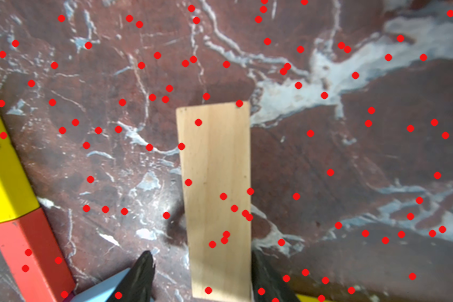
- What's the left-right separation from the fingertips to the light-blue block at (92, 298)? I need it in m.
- 0.067 m left
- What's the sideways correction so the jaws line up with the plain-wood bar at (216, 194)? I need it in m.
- 0.006 m right
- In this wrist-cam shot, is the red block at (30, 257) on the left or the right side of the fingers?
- left
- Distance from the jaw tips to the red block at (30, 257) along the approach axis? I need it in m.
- 0.012 m
